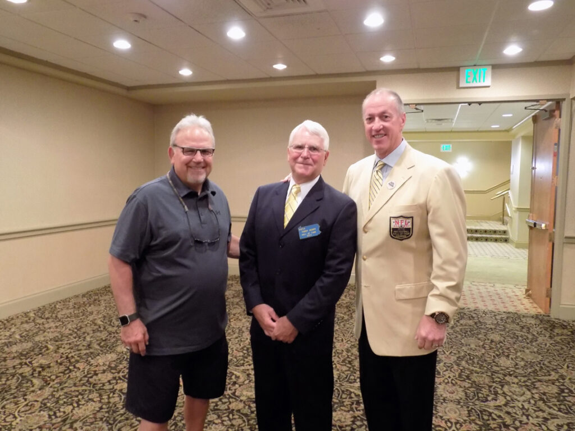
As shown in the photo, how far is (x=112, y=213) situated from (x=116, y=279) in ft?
15.3

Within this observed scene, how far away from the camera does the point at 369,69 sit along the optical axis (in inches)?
185

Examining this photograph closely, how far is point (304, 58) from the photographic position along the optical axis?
4234 millimetres

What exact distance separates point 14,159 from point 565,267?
20.2 feet

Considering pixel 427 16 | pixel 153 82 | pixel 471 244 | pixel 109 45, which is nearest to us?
pixel 427 16

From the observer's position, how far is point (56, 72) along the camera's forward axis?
4.58 metres

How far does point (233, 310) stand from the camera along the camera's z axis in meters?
4.54

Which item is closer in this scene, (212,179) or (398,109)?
(398,109)

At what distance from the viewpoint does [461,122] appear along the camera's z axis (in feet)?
31.5

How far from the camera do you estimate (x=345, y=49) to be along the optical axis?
3.92 m

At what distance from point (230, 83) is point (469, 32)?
117 inches

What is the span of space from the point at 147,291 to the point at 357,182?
1026 millimetres

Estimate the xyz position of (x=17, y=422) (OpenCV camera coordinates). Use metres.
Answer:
(-1.62, 1.25, 2.42)

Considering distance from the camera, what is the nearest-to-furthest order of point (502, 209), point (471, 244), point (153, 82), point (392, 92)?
point (392, 92)
point (153, 82)
point (471, 244)
point (502, 209)

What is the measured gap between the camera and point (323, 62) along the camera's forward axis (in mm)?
4375

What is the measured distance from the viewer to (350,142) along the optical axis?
5.73m

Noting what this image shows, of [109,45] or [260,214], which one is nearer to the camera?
[260,214]

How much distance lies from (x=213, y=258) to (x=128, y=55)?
3.30m

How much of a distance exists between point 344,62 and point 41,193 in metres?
3.79

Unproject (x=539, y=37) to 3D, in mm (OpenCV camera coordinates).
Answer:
(2205, -1553, 3521)

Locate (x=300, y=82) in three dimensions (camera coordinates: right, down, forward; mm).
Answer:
(159, -1668, 5062)

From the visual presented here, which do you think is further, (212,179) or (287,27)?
(212,179)

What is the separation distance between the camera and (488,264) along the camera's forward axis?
761cm
